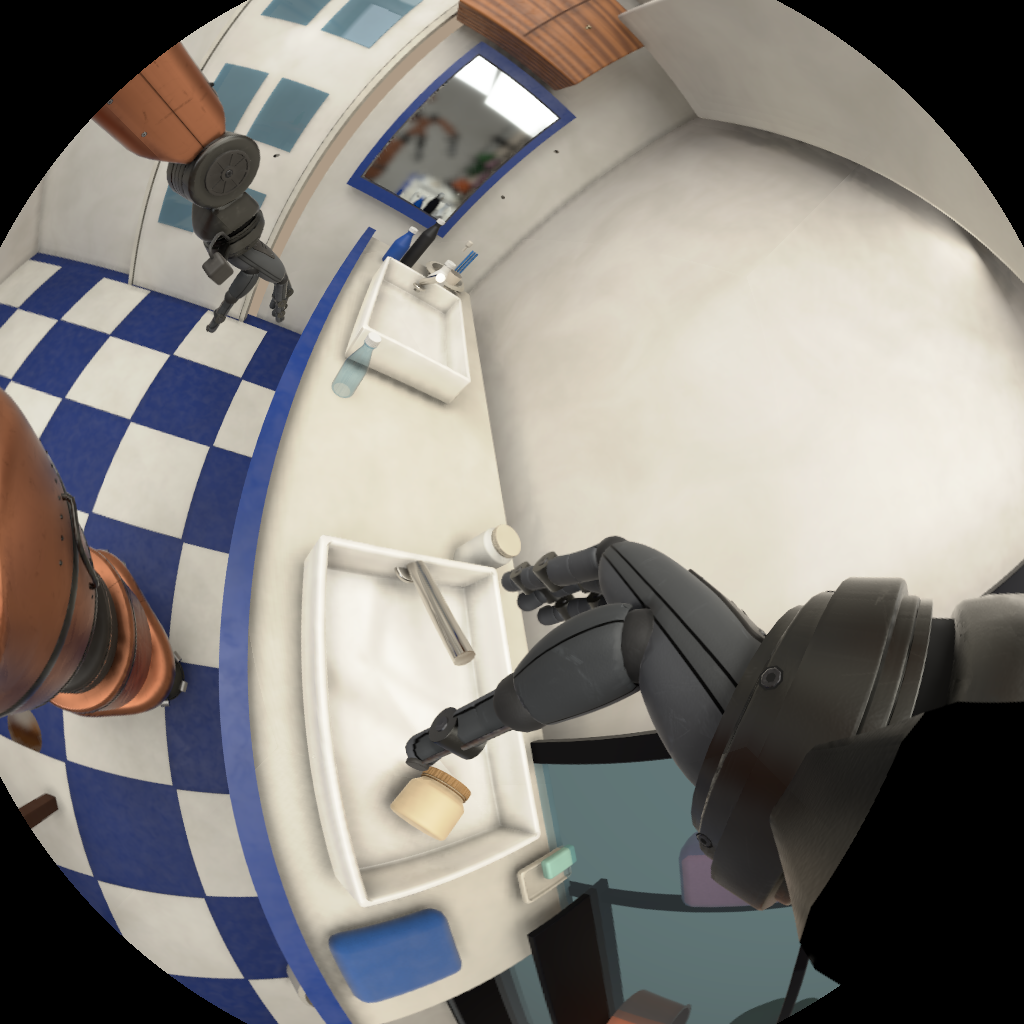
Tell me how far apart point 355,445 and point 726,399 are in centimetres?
78.8

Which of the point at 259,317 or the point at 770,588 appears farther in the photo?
the point at 259,317

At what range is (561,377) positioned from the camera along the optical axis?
3.333ft

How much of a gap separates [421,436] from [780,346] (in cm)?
86.2

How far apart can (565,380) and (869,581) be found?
3.462ft

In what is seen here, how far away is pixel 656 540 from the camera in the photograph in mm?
691

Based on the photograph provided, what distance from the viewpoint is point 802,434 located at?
0.494 metres

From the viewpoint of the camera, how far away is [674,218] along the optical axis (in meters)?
0.793

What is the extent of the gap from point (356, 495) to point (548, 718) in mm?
605

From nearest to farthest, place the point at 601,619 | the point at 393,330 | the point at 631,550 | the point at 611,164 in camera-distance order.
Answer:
the point at 601,619, the point at 631,550, the point at 393,330, the point at 611,164

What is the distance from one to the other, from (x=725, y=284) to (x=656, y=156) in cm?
108.4

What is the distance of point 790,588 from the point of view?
46.7 cm

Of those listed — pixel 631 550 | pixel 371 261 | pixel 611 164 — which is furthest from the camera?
pixel 611 164

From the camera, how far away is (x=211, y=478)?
1.057 metres

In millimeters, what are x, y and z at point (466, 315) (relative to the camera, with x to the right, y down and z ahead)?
(-194, -837, 1310)

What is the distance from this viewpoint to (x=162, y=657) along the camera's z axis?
0.545m

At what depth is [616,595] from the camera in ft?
0.300

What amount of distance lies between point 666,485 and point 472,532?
443 millimetres

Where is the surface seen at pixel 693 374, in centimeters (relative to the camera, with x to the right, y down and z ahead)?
(42.6, -32.3, 69.5)

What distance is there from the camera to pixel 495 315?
4.682ft

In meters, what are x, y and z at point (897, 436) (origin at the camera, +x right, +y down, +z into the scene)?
(0.704, -0.138, 0.338)

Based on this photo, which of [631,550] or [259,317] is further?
[259,317]

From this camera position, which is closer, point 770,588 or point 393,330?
point 770,588
